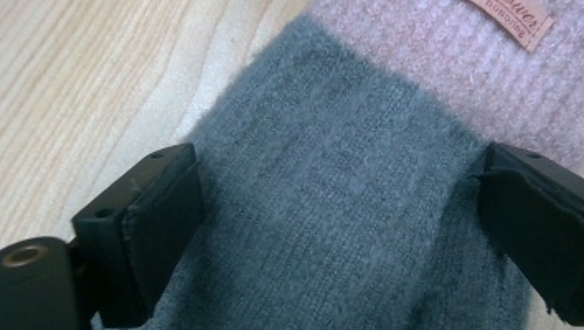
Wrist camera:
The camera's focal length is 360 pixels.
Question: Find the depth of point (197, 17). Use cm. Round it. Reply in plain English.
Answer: Point (197, 17) sits 13 cm from the camera.

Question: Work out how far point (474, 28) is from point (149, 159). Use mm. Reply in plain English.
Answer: The actual distance between point (474, 28) and point (149, 159) is close to 83 mm.

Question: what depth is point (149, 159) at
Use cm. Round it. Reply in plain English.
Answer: Point (149, 159) appears at a camera distance of 9 cm.

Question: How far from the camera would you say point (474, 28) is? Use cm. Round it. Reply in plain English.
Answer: In this image, the depth of point (474, 28) is roughly 8 cm.

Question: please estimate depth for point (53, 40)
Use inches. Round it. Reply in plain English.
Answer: The camera is separated from point (53, 40) by 5 in.

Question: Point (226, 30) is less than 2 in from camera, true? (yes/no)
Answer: no

